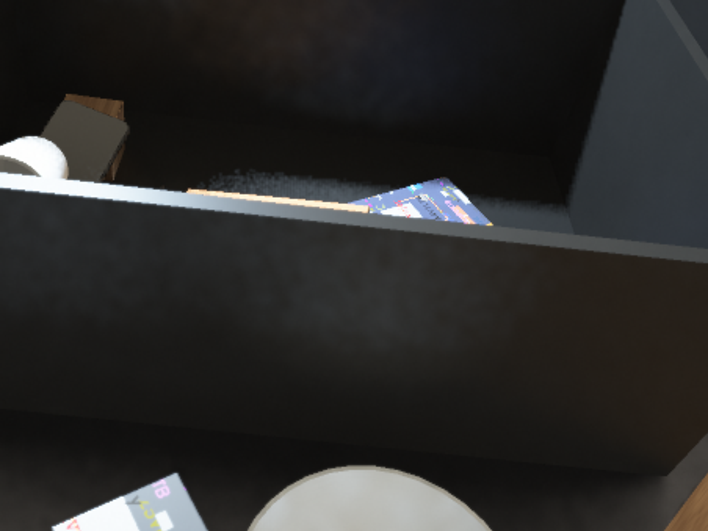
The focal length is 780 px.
How far is the spot at (227, 148) from where the picture was taken? Measure in inches. Format: JSON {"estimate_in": 31.8}
Estimate how far the spot at (666, 386) lies from the spot at (227, 148) in the physical scene. Measure in inches. Format: JSON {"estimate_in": 18.7}
Can you tell how far the spot at (666, 386) is from the camera? Measure in inches. Format: JSON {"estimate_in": 21.3}
Not the pixel distance, the real one: how far is the spot at (248, 30) from the spot at (434, 409)? Measure in inches. Format: JSON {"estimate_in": 16.7}
Am I right that the spot at (248, 30) is closer to the camera than the spot at (72, 381), or not? Format: JSON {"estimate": false}
distance camera the spot at (263, 373)
Measure in inches. Format: JSON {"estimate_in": 20.6}
What is the distance between the camera and the spot at (434, 409)? Measure in inches. Format: JSON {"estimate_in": 21.9}
